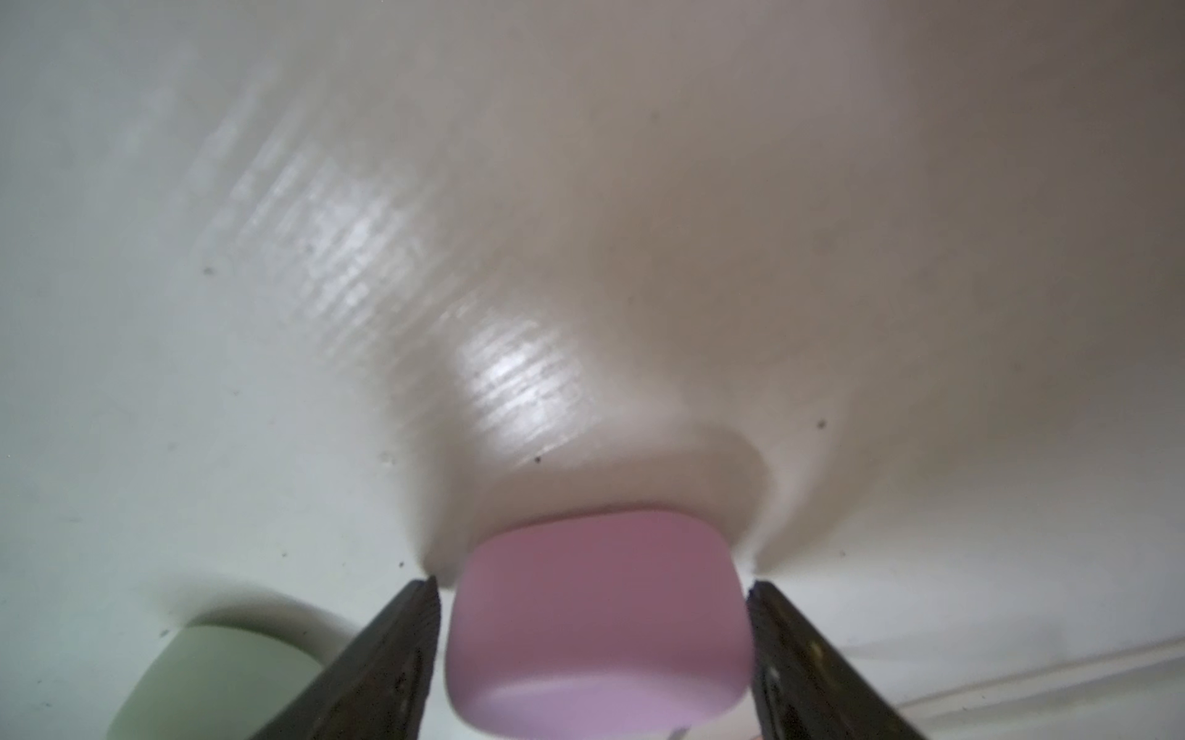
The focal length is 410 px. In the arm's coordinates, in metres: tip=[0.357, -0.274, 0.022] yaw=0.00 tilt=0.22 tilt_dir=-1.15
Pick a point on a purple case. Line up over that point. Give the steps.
Purple case: pixel (595, 628)
Spot straight below the gripper: (588, 571)
Offset right in the picture ≈ 0.000 m
Offset up in the picture ≈ 0.026 m (as if seen from straight overhead; perspective puts the point's pixel below the landing spot)
Picture right, in the arm's axes = (cos(yaw), sin(yaw)) = (cos(0.00), sin(0.00)) = (1.000, 0.000)
Picture up, in the arm's axes = (-sin(yaw), cos(yaw)) = (0.000, 1.000)
Move = offset right × picture right + offset up × picture up = 0.000 × (1.000, 0.000) + 0.026 × (0.000, 1.000) = (0.000, 0.026) m
New position = tip + move = (0.357, -0.274) + (0.000, 0.026) = (0.357, -0.248) m
Distance to move = √(0.000² + 0.026²) = 0.026 m
Lined up before the move (within 0.02 m)? 0.026 ≥ 0.02, so no
